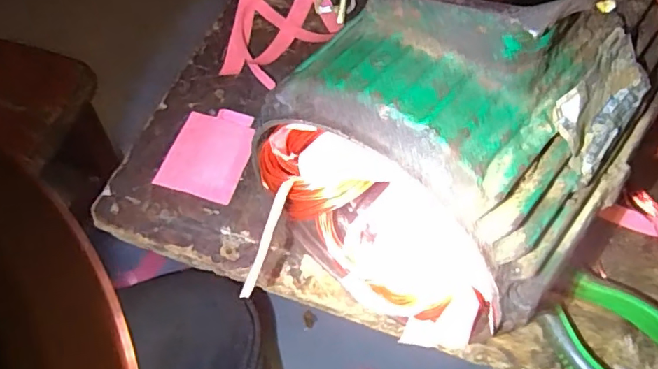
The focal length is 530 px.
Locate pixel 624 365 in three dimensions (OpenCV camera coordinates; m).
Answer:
(0.203, 0.124, 0.365)

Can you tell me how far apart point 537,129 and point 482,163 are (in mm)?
35

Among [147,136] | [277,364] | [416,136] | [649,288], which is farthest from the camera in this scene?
[277,364]

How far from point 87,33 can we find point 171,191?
3.609 ft

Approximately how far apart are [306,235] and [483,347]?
0.466ft

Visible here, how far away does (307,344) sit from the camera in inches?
38.00

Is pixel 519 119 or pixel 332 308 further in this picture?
pixel 332 308

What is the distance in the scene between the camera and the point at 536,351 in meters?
0.361

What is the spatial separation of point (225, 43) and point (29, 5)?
101.7cm

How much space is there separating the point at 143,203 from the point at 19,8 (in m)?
1.104

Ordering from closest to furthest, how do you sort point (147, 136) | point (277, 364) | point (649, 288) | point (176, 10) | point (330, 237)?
point (330, 237) < point (649, 288) < point (147, 136) < point (277, 364) < point (176, 10)

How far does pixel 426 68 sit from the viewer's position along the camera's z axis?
0.782 feet

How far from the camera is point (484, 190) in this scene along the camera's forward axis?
0.221 meters

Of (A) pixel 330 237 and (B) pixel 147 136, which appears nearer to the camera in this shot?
(A) pixel 330 237

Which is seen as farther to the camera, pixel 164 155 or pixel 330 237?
pixel 164 155

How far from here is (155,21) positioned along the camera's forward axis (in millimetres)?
1378

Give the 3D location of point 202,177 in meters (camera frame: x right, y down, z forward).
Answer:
(-0.099, -0.006, 0.416)

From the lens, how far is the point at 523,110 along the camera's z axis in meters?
0.235

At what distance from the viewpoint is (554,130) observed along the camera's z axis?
23.7 centimetres

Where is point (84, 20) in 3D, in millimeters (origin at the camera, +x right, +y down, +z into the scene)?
(-599, -402, 1303)

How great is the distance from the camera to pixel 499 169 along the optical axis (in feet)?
0.739

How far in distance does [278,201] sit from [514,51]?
0.132 m

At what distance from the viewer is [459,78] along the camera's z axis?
0.771 ft
